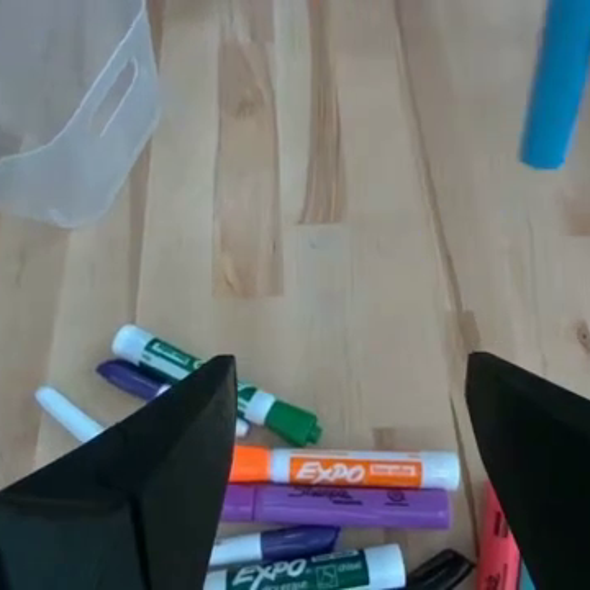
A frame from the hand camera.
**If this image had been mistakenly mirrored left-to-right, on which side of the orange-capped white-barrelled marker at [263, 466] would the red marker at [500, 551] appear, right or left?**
Left.

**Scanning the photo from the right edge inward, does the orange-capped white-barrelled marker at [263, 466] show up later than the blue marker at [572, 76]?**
Yes.

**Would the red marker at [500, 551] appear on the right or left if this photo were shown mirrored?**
Left.

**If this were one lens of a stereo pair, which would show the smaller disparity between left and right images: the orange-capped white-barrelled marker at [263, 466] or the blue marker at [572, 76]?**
The orange-capped white-barrelled marker.

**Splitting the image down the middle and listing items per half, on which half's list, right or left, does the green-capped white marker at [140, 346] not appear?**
Right.

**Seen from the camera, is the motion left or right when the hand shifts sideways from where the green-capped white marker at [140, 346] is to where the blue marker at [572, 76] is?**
Right.

